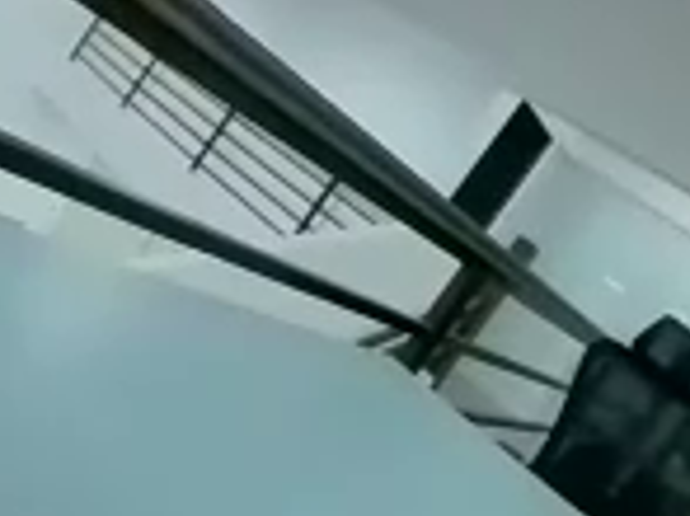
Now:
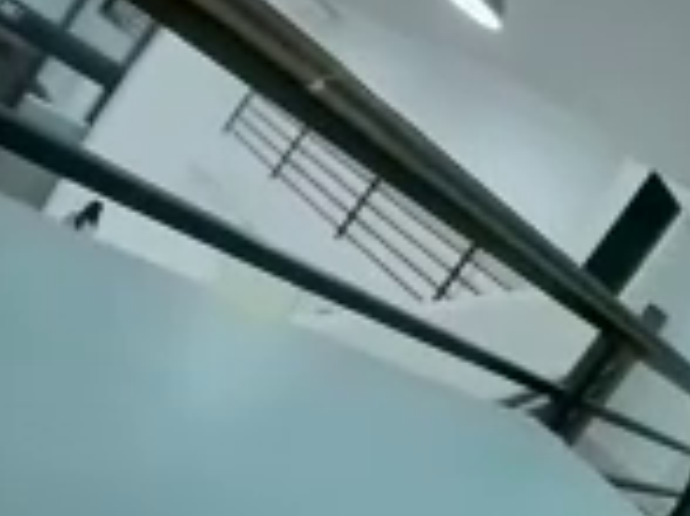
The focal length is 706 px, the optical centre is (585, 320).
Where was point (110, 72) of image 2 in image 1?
out of view
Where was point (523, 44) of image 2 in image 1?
out of view
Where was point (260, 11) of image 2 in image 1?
out of view
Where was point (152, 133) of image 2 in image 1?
out of view
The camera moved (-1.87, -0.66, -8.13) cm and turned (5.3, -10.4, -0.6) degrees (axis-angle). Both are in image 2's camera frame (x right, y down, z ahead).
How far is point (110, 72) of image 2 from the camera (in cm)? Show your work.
Same point in image 1: out of view, so can't triangulate
Depth by eye ≈ 656.2 cm
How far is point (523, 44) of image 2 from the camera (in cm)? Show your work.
Same point in image 1: out of view, so can't triangulate
Depth by eye ≈ 571.2 cm
